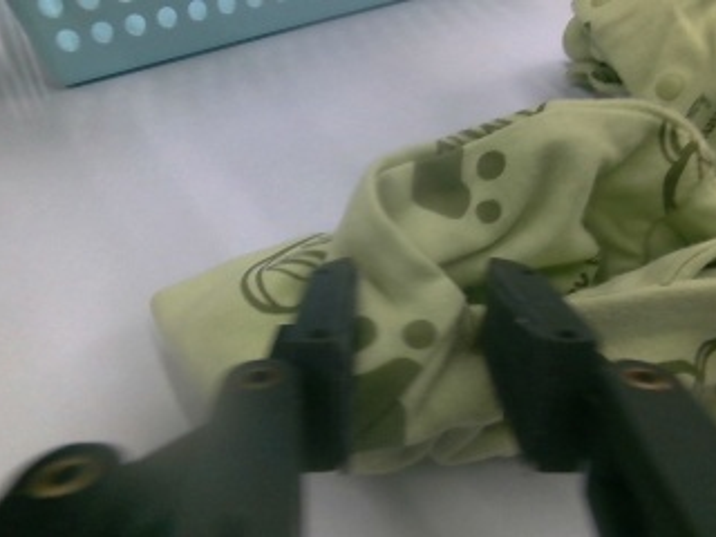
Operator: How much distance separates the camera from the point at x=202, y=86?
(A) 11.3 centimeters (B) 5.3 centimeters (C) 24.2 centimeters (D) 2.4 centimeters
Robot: C
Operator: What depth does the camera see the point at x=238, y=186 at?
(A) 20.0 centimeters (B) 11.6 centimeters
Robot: A
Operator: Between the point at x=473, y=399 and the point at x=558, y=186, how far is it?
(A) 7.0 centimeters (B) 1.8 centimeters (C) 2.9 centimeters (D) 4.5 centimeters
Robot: D
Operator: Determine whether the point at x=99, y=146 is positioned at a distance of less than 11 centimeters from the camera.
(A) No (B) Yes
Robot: A
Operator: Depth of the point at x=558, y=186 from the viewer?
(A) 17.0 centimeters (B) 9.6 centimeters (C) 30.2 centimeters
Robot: B
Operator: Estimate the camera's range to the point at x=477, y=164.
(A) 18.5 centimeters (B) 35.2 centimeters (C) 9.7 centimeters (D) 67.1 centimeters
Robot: C
